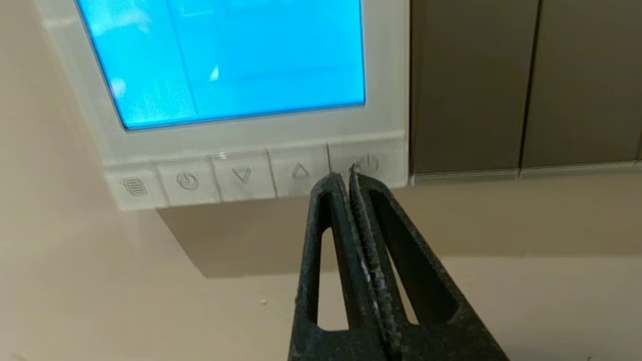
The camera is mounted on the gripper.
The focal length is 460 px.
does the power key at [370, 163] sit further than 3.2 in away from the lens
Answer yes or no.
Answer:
yes
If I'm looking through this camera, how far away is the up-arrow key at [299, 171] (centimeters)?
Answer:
12.3 cm
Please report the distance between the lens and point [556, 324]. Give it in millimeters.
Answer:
177 mm
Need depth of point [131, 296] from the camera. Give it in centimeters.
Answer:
17.1 cm
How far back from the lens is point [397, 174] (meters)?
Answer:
0.122 m
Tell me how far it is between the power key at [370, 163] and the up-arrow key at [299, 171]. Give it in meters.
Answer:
0.019 m
